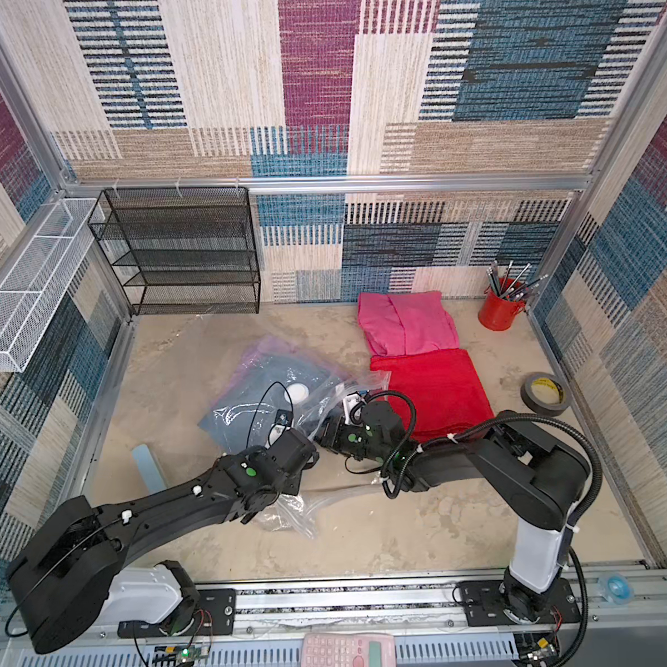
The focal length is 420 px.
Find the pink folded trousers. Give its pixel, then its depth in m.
(396, 323), 1.106 m
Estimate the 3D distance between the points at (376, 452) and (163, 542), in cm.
40.9
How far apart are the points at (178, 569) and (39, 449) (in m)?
0.424
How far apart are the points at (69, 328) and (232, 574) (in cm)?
65.9
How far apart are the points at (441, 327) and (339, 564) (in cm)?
61.9
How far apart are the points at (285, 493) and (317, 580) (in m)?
0.269
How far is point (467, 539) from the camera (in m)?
0.828
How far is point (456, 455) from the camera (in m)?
0.596
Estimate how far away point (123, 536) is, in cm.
44.9
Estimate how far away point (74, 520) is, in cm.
43.9
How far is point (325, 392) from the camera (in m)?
0.894
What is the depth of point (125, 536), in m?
0.449
